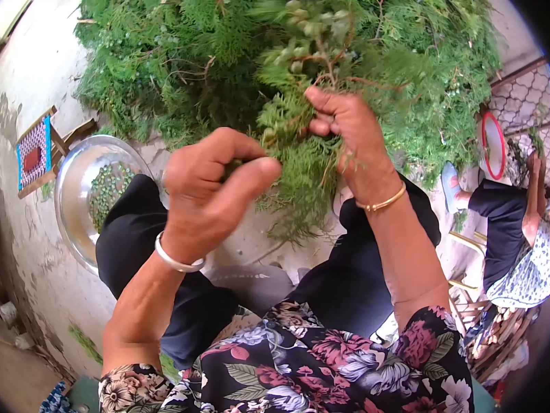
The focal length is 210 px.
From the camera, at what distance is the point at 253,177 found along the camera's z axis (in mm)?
146

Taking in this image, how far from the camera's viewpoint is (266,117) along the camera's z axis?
8.83 inches

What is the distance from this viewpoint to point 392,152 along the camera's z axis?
696mm

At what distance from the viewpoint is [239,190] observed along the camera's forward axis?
0.141 metres

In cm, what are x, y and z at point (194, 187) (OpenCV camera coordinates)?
(-5.2, -1.3, 13.1)

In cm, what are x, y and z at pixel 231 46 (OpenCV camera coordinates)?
(-7.8, -31.9, 32.8)

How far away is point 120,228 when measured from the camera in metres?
0.229

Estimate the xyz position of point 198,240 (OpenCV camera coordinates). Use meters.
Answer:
(-0.056, 0.026, 0.149)

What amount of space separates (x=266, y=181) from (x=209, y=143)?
0.048 meters

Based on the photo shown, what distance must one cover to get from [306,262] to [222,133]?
2.114 feet

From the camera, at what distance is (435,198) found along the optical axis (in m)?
0.747

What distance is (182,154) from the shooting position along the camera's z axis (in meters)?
0.130

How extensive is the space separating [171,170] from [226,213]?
1.87 inches

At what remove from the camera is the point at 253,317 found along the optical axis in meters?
0.336

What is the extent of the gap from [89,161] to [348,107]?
0.798 m

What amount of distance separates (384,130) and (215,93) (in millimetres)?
558

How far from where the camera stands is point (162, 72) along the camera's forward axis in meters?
0.458
